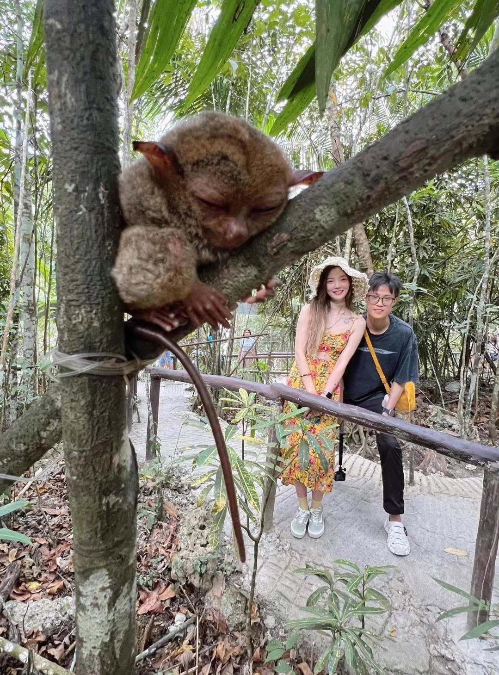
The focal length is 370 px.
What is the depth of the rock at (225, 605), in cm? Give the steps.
Endpoints: (230, 584), (230, 631)
Actual size ≈ 27.9 cm
Size in the image = 631 - 584 = 47 px
Depth = focal length · actual size / size in the image = 370 · 27.9 / 47 = 219.6 cm
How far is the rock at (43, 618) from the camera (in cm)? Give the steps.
Endpoints: (4, 615), (75, 610)
Actual size ≈ 39.0 cm
Size in the image = √((75 - 4)² + (615 - 610)²) = 71 px
Depth = focal length · actual size / size in the image = 370 · 39.0 / 71 = 203.2 cm
